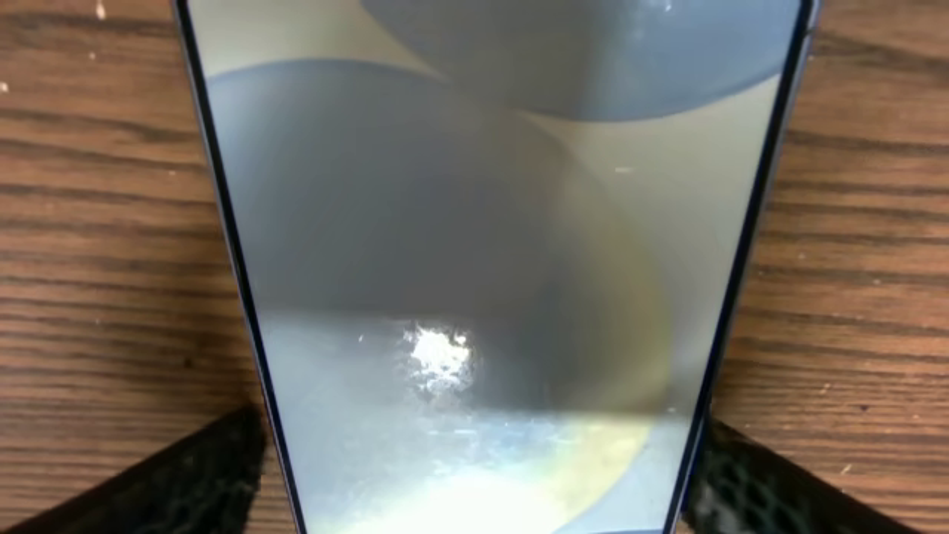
**Question:** State the distance between the gripper fingertips and the phone.
**Answer:** approx. 56 mm

